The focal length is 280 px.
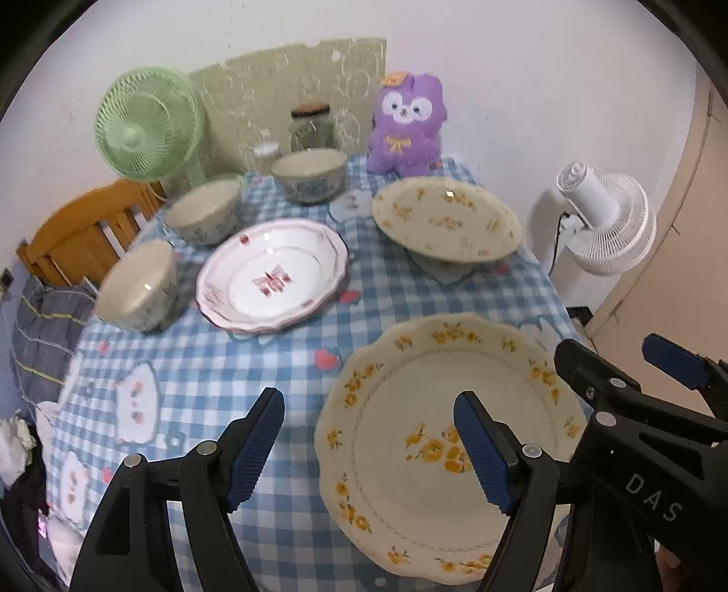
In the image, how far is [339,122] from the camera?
477 mm

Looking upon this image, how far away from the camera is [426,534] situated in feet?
0.495

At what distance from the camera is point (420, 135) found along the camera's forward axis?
0.412 metres

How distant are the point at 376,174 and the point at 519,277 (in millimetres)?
331

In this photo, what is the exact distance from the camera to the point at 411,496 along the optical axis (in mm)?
175

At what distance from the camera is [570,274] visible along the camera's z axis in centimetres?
90.1

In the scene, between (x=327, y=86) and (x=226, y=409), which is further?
(x=327, y=86)

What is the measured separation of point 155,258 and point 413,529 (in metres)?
0.396

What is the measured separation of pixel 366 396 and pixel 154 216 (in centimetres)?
61.2

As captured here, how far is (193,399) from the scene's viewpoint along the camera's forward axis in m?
0.230

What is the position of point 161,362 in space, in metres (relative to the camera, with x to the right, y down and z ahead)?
(-0.235, 0.050, 0.254)

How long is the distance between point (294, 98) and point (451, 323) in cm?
53.1

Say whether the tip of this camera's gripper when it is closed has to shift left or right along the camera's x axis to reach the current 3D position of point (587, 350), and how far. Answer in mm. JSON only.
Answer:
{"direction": "right", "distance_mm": 95}

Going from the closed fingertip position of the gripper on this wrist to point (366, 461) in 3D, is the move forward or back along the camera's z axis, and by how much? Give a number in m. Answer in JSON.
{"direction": "forward", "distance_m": 0.061}

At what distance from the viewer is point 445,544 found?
0.145 metres

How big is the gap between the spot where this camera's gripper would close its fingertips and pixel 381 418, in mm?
92

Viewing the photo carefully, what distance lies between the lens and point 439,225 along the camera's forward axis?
1.223 feet

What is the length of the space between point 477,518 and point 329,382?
0.556 feet

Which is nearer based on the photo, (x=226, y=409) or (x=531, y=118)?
(x=226, y=409)

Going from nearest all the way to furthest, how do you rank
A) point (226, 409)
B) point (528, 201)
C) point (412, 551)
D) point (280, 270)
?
1. point (412, 551)
2. point (226, 409)
3. point (280, 270)
4. point (528, 201)

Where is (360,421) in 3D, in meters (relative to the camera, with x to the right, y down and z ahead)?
(-0.005, 0.079, 0.205)

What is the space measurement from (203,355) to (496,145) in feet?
2.316

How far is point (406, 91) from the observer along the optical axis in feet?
1.252

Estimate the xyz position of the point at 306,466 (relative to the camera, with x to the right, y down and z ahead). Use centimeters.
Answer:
(-4.8, 11.8, 19.7)

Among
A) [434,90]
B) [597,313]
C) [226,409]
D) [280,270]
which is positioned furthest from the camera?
[597,313]

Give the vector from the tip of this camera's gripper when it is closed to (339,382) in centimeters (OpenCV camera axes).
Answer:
(-2.0, 1.2, 7.2)

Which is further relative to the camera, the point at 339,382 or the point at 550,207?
the point at 550,207
